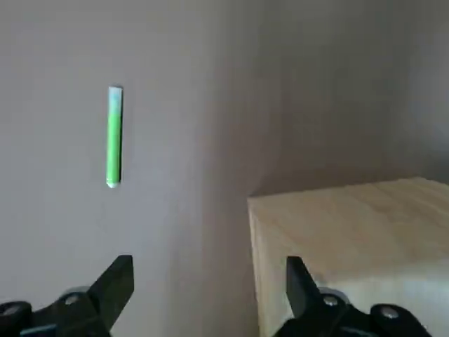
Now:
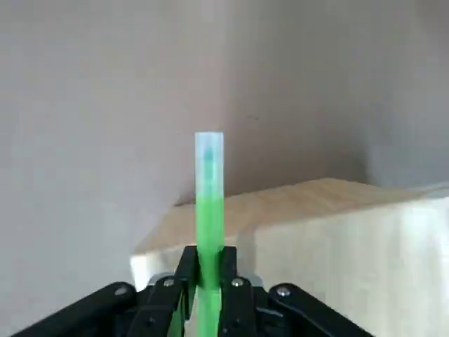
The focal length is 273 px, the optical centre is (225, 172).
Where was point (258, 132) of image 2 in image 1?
[358, 124]
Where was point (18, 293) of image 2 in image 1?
[78, 280]
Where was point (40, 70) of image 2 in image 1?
[108, 27]
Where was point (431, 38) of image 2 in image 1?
out of view
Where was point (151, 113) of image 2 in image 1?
[239, 92]
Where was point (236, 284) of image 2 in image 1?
on the gripper
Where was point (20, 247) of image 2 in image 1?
[81, 233]
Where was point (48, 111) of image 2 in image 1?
[117, 80]
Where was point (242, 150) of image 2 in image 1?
[337, 144]
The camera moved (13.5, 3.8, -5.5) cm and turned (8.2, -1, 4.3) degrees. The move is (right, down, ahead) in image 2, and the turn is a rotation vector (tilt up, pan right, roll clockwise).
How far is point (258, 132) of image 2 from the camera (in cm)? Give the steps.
Same point in image 1: (358, 124)
Lens distortion: small
Corrected for the turn = (358, 124) rotated by (-8.2, 1, -4.3) degrees = (359, 153)
Parallax in x = 359 - 258 = 101 px
Pixels from centre = 359 - 225 = 134 px
Depth = (focal length · move right - pixels from centre · move ahead) / parallax = (273 · 13.5 - 134 · (-5.5)) / 101 = (3685.5 - (-737)) / 101 = 4422.5 / 101 = 43.8 cm
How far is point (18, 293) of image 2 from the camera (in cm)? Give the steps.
Same point in image 1: (78, 280)
Lens distortion: small
Corrected for the turn = (78, 280) rotated by (-8.2, 1, -4.3) degrees = (84, 339)
Parallax in x = 84 - 18 = 66 px
Pixels from centre = 84 - 225 = -141 px
Depth = (focal length · move right - pixels from centre · move ahead) / parallax = (273 · 13.5 - (-141) · (-5.5)) / 66 = (3685.5 - 775.5) / 66 = 2910 / 66 = 44.1 cm
